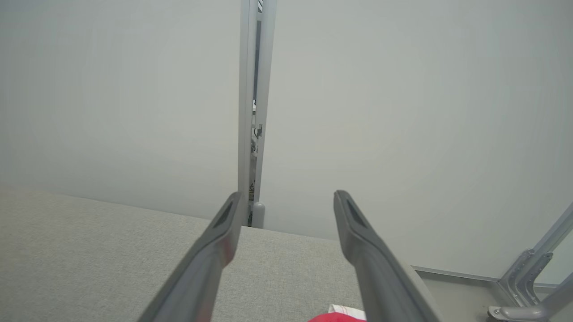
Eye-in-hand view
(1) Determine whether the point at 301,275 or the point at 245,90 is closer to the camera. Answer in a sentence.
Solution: The closer one is the point at 301,275.
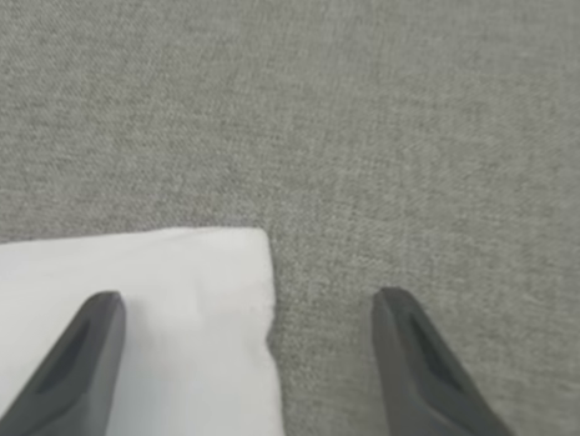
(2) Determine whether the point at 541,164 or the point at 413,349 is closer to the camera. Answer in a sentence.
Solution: The closer one is the point at 413,349.
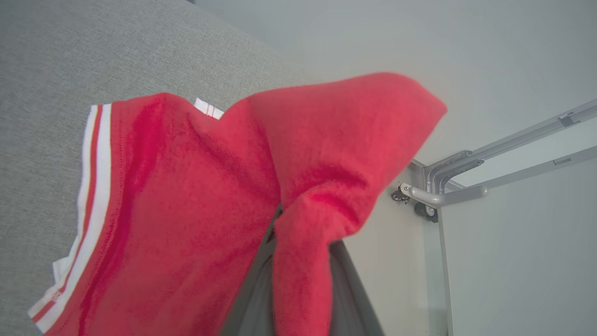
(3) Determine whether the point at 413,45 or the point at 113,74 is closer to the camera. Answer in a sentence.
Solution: The closer one is the point at 113,74.
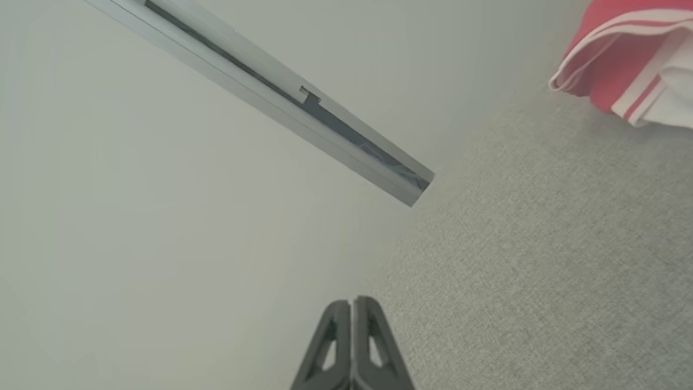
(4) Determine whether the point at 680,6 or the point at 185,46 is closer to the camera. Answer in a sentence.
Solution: The closer one is the point at 680,6.
